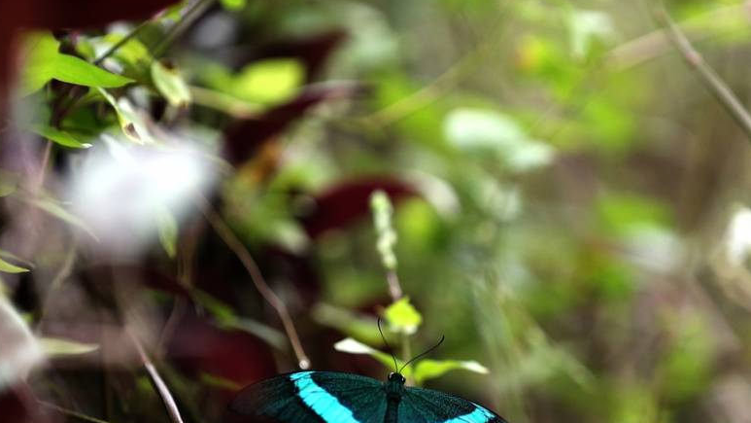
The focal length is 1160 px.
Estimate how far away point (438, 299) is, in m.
0.48
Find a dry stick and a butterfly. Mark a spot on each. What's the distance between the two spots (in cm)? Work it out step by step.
Dry stick: at (257, 282), depth ≈ 34.1 cm
Butterfly: at (389, 421), depth ≈ 26.9 cm
Difference across the image ≈ 5.4 cm
Depth difference = 34.1 − 26.9 = 7.2 cm
Straight-line distance = √(difference across the image² + depth difference²) = √(5.4² + 7.2²) = 9.0 cm
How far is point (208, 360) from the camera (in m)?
0.32
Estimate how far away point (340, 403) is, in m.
0.27
